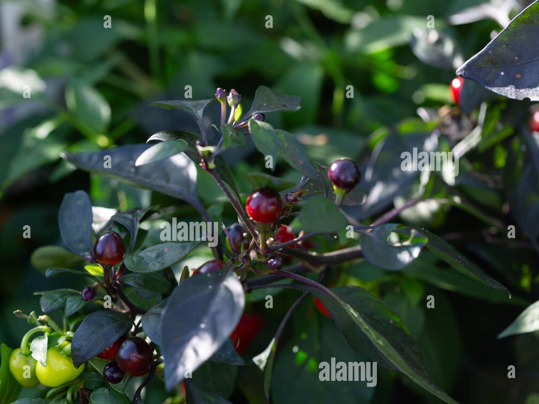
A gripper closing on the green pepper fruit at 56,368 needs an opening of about 0.021 m.
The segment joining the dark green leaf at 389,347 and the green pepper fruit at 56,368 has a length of 0.144 m.
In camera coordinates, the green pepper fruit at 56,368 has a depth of 0.425 m.
